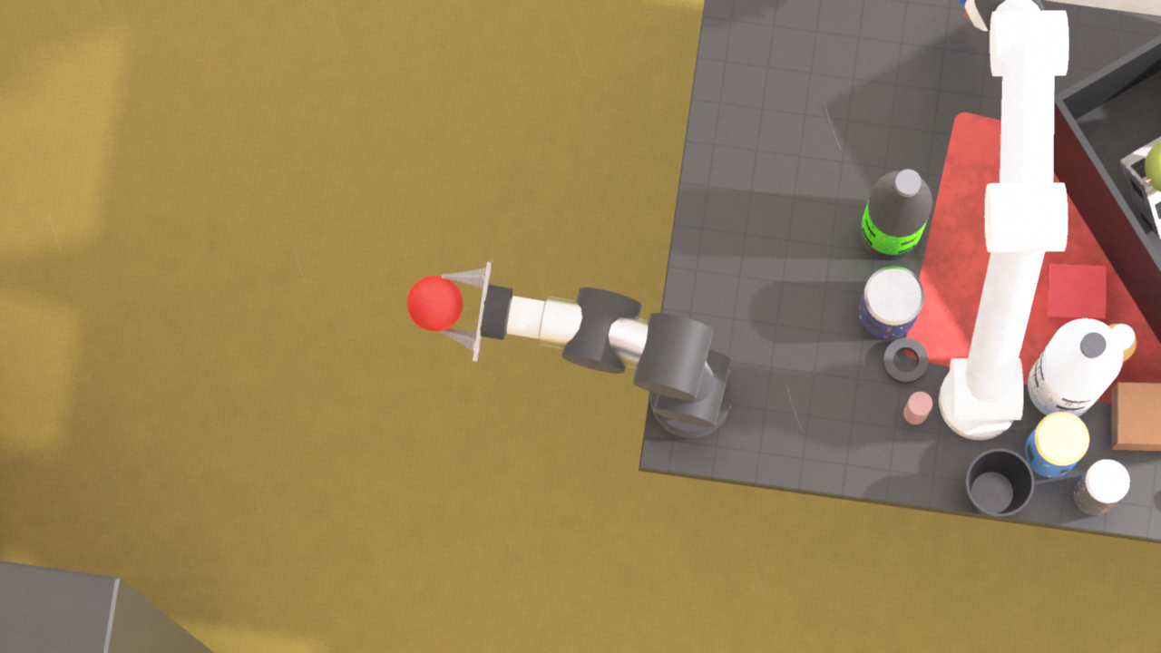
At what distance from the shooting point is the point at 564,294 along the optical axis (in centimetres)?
534.7

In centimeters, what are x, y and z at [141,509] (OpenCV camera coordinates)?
(-62.1, 25.9, 530.0)

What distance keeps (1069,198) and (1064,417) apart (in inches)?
12.75

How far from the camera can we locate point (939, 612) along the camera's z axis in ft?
17.27

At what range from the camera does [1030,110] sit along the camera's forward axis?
13.907 feet

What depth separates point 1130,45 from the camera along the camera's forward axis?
4775 millimetres

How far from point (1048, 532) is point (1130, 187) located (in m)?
0.76

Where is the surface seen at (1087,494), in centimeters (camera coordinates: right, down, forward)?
(61.9, 20.5, 456.3)

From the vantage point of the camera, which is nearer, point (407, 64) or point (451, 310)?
point (451, 310)

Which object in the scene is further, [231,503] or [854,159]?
[231,503]

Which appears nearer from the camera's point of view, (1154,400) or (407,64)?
(1154,400)

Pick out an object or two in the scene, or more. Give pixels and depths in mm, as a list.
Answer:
- can (891, 302): 4609 mm

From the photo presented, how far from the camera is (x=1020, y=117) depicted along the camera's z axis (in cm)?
423.2

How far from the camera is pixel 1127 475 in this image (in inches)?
179.12

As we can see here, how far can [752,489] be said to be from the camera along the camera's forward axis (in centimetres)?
529.7

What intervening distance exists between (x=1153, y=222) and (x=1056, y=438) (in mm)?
319

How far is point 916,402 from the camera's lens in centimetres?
462.0

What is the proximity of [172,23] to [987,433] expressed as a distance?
1453 millimetres
